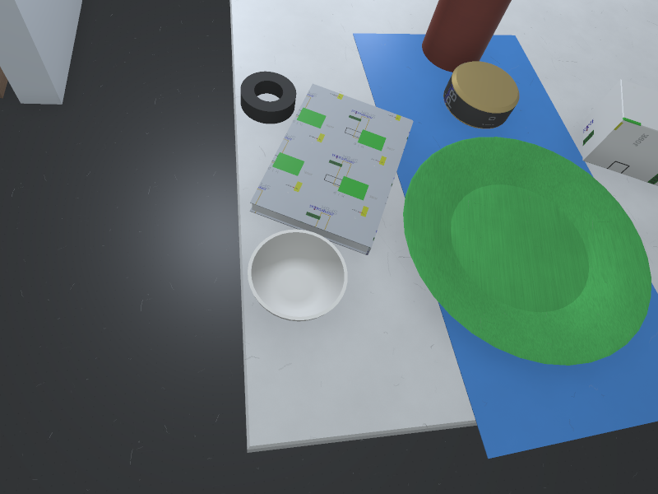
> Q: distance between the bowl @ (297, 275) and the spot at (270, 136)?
around 6.7 inches
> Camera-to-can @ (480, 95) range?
around 21.3 inches
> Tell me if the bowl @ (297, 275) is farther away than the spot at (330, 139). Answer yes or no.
no
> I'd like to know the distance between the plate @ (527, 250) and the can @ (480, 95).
around 7.6 inches
